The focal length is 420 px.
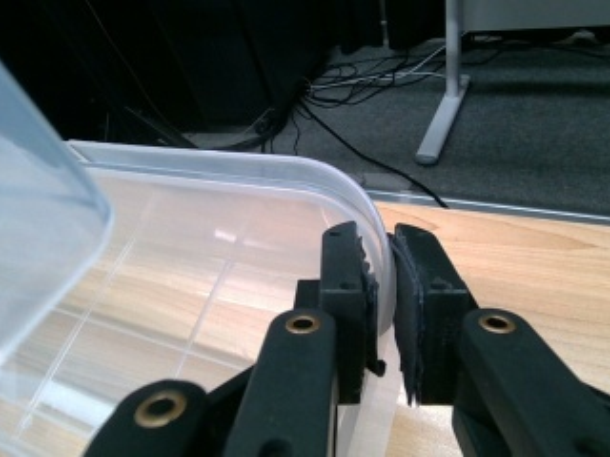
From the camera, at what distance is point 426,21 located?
171.6cm

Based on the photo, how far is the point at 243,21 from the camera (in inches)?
51.46

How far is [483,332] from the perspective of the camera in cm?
6.6

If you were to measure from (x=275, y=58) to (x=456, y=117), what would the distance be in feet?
2.24

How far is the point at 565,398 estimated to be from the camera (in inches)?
1.98

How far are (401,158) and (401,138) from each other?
11.2 cm

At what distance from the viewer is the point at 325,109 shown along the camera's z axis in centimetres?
168.3

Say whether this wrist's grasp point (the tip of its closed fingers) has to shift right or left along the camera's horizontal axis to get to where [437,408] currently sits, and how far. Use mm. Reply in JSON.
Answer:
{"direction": "right", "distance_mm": 45}

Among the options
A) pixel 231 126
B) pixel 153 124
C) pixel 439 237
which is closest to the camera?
pixel 439 237

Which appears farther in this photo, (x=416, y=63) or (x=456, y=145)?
(x=416, y=63)

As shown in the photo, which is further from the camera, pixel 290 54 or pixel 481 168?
pixel 290 54

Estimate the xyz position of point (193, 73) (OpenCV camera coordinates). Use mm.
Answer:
(-387, -545, 1490)

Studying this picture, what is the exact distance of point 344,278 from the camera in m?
0.08

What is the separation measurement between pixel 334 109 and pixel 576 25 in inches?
34.02

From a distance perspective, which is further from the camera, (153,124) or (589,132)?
(153,124)

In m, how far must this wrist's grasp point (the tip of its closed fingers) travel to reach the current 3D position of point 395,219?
0.18

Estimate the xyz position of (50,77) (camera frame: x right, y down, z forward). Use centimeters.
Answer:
(-72.9, -43.8, 125.8)

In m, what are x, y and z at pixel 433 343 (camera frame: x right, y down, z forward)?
(0.024, 0.022, 0.076)

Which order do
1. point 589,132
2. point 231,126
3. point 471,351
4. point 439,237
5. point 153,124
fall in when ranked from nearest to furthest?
point 471,351 → point 439,237 → point 589,132 → point 153,124 → point 231,126

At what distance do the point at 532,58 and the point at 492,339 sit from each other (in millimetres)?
1848

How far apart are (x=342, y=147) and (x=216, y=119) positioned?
1.677ft

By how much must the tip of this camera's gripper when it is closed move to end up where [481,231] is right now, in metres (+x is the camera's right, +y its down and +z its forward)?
(0.096, -0.005, 0.149)

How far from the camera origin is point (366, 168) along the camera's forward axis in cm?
137.9

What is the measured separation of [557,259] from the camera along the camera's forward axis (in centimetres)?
23.1

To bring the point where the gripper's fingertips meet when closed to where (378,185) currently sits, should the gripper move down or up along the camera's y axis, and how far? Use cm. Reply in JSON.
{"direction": "up", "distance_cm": 14.3}

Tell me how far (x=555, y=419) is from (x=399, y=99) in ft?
5.44

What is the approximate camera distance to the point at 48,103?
1.28 metres
